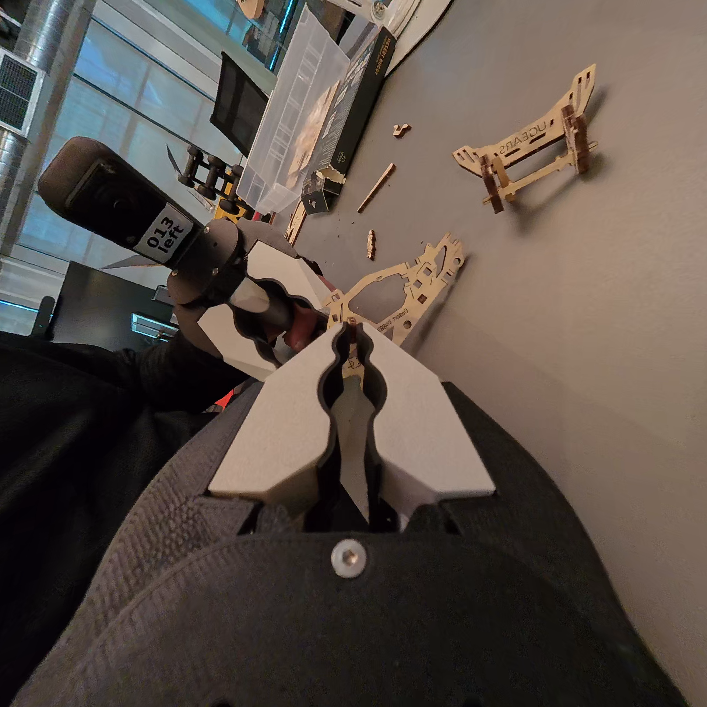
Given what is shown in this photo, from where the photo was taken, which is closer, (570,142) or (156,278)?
(570,142)

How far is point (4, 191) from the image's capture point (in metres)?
3.199

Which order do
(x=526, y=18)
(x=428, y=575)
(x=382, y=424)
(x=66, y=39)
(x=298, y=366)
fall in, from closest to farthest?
(x=428, y=575) < (x=382, y=424) < (x=298, y=366) < (x=526, y=18) < (x=66, y=39)

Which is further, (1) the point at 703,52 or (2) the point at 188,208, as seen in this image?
(2) the point at 188,208

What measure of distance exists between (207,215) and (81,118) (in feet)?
5.651

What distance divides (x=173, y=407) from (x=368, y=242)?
330 mm

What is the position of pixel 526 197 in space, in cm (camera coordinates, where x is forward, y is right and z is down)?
(13.8, 8.0, -7.3)

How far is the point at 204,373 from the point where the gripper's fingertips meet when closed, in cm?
28.1

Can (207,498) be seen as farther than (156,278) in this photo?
No

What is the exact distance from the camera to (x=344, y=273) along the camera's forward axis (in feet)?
0.943

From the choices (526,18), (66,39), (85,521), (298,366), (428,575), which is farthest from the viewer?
(66,39)

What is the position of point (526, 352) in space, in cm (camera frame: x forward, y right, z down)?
(11.6, 6.8, 0.0)

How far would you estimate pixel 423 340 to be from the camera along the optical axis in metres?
0.167

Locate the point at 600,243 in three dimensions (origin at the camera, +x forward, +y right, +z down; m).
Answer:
(0.106, 0.088, -0.039)

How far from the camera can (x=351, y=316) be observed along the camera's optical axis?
15.9cm

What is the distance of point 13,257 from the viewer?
373.4 centimetres

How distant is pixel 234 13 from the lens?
409.2cm

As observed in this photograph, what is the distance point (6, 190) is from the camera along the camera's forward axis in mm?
3217

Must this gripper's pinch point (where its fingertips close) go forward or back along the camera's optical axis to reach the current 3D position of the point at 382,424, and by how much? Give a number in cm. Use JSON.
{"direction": "back", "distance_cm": 7.3}

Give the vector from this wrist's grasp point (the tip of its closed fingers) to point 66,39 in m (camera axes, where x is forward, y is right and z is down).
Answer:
(3.069, -3.122, -3.391)

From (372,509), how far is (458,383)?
80 millimetres

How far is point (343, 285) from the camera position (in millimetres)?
281

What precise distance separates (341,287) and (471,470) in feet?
0.772

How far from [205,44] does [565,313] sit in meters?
5.956

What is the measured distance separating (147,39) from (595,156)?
609.9cm

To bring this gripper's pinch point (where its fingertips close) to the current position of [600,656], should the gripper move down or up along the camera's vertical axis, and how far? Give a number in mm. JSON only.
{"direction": "down", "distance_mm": 56}

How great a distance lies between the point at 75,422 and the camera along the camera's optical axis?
0.264 meters
